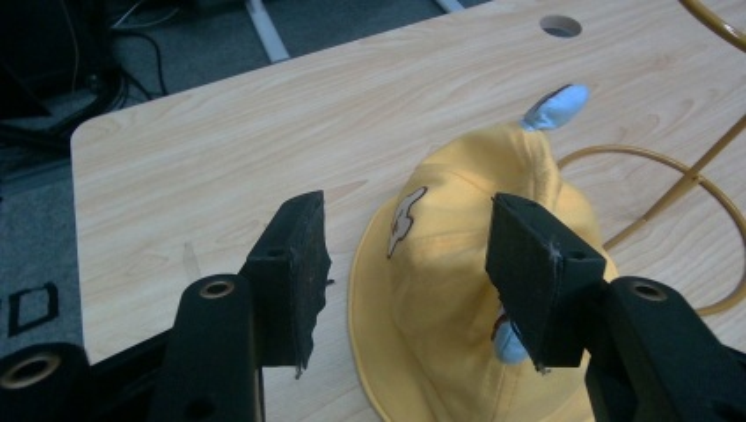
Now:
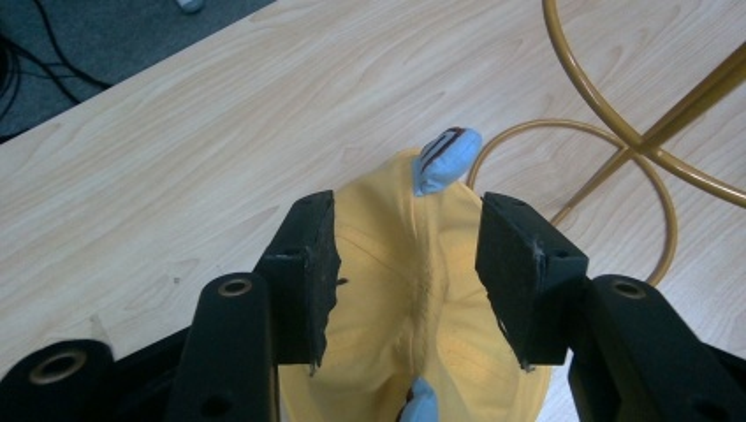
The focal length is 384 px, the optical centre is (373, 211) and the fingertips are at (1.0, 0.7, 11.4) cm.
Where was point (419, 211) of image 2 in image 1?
[533, 140]
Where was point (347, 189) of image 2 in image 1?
[453, 142]
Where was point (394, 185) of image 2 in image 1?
[504, 128]
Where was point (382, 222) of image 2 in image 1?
[491, 161]
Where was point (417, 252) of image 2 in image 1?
[533, 171]
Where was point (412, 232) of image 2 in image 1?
[526, 155]
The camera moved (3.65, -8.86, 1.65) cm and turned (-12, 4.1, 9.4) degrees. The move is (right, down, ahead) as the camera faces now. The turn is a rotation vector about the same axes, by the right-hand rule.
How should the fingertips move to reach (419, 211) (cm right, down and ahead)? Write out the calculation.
In image 1: (533, 140)
Lens distortion: small
With the camera's turn undone = (533, 140) rotated by (12, -4.1, -9.4) degrees = (491, 31)
Disparity in y = 31 − 211 = -180 px
Pixels from centre = 31 − 211 = -180 px
Depth = (focal length × move down − pixels from centre × move ahead) / disparity = (384 × (-8.86) − (-180) × 1.65) / (-180) = (-3402.24 − (-297)) / (-180) = -3105.24 / (-180) = 17.3 cm
Right of the camera = (x − centre x) × depth / focal length = (419 − 373) × 17.3 / 384 = 2.1 cm
Down from the camera = (y − centre y) × depth / focal length = (211 − 211) × 17.3 / 384 = 0.0 cm
From the fingertips = (right, down, depth) − fingertips = (2.1, 0.0, 17.3) − (1.0, 0.7, 11.4) = (1.1, -0.7, 5.9) cm
Between the fingers? no
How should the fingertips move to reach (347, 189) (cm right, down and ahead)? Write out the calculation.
In image 1: (453, 142)
Lens distortion: small
With the camera's turn undone = (453, 142) rotated by (12, -4.1, -9.4) degrees = (409, 45)
Disparity in y = 45 − 189 = -144 px
Pixels from centre = 45 − 211 = -166 px
Depth = (focal length × move down − pixels from centre × move ahead) / disparity = (384 × (-8.86) − (-166) × 1.65) / (-144) = (-3402.24 − (-273.9)) / (-144) = -3128.34 / (-144) = 21.7 cm
Right of the camera = (x − centre x) × depth / focal length = (347 − 373) × 21.7 / 384 = -1.5 cm
Down from the camera = (y − centre y) × depth / focal length = (189 − 211) × 21.7 / 384 = -1.2 cm
From the fingertips = (right, down, depth) − fingertips = (-1.5, -1.2, 21.7) − (1.0, 0.7, 11.4) = (-2.5, -1.9, 10.3) cm
Between the fingers? no
